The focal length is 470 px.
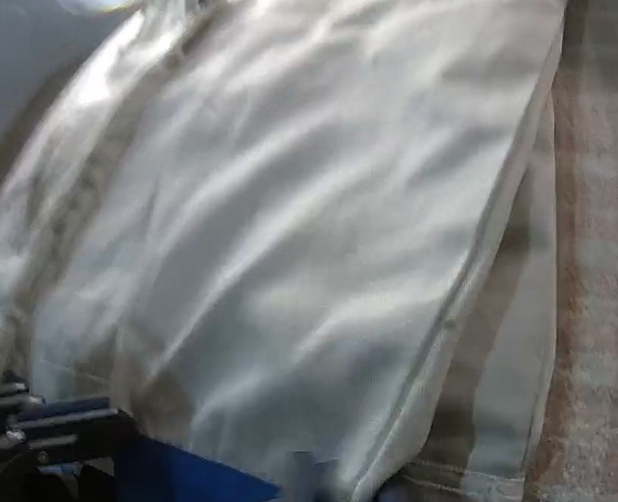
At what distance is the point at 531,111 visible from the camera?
0.508ft

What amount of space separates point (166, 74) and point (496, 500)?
360 millimetres

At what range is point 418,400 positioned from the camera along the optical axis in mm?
114

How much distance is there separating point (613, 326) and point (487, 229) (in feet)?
0.164

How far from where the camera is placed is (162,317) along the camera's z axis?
192 mm

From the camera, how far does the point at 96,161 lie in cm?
30.6

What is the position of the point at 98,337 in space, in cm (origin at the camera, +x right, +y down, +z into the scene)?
(-10.3, 3.8, 20.6)

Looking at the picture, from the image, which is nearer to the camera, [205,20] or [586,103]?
[586,103]

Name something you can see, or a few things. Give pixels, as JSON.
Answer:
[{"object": "white garment", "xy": [303, 197]}]

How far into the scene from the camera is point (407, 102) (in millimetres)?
189

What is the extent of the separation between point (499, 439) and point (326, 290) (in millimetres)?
72

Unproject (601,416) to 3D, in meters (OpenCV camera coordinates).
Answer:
(0.084, 0.044, 0.107)

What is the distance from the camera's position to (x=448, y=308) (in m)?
0.124

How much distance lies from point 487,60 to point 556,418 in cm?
14.6

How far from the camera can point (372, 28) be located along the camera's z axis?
243 millimetres

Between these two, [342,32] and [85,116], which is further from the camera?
[85,116]

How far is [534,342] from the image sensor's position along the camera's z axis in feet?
0.401

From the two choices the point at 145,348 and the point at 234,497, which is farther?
the point at 145,348
